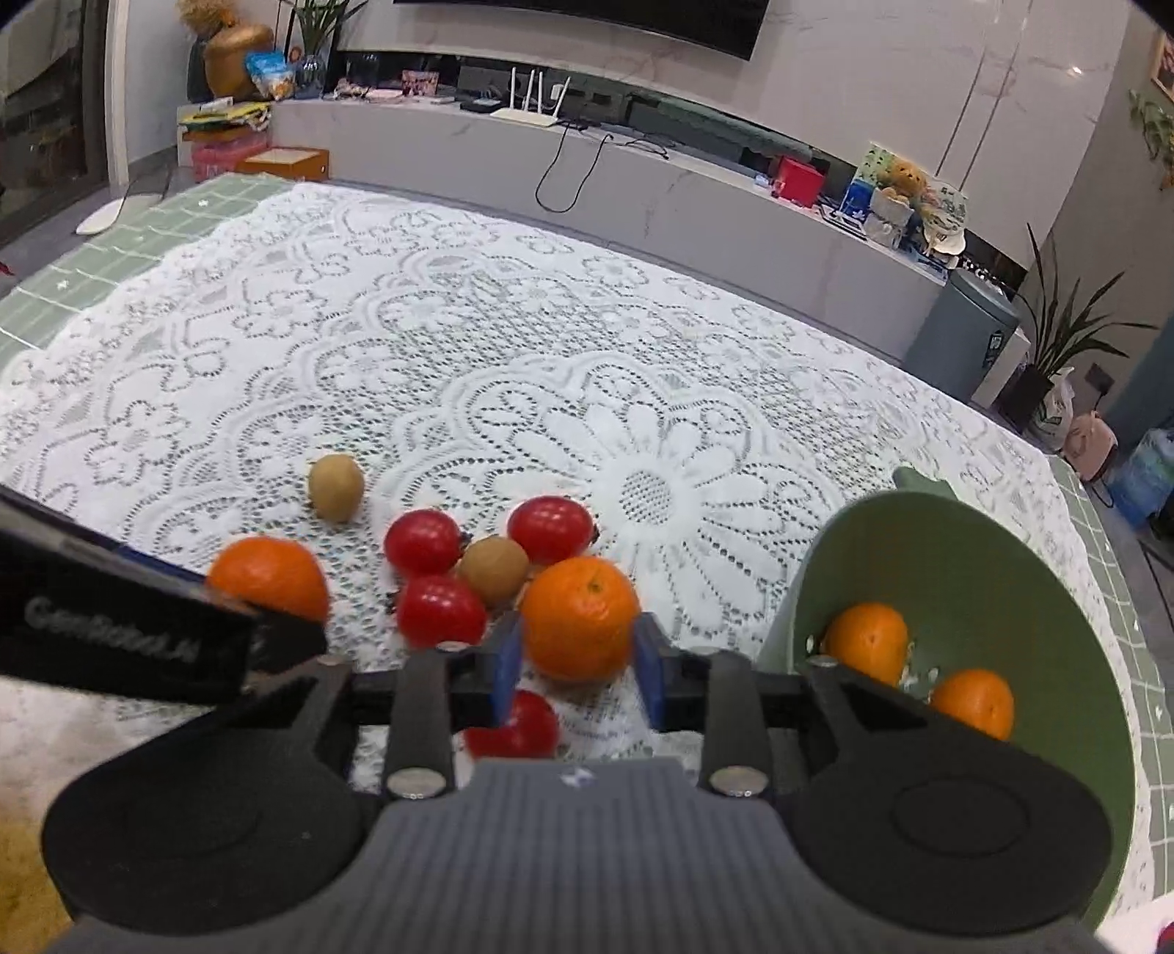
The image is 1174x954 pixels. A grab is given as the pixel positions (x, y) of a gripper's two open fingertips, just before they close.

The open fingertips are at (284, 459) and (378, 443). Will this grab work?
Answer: No

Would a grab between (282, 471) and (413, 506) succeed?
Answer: Yes

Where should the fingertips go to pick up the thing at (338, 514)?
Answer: [[288, 509], [390, 491]]

